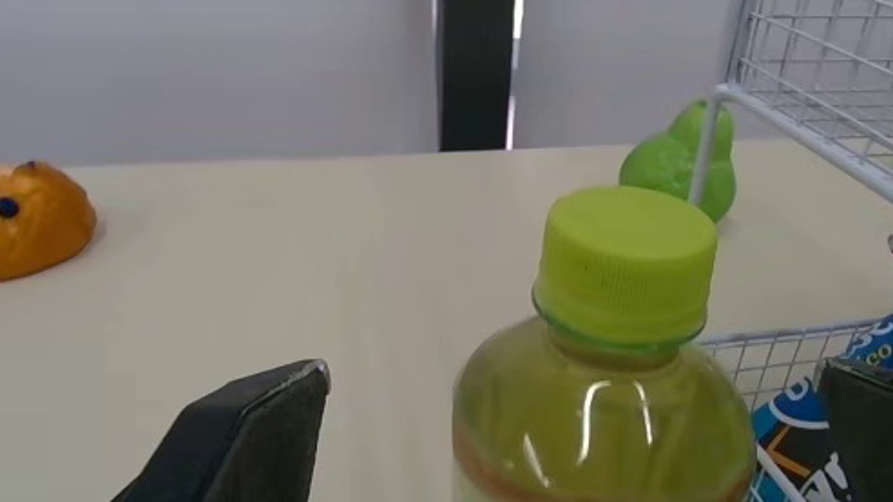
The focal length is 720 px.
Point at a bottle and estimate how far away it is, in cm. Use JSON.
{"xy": [593, 477], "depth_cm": 12.7}
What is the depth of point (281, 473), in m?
0.080
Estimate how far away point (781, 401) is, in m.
0.244
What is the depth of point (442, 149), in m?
0.658
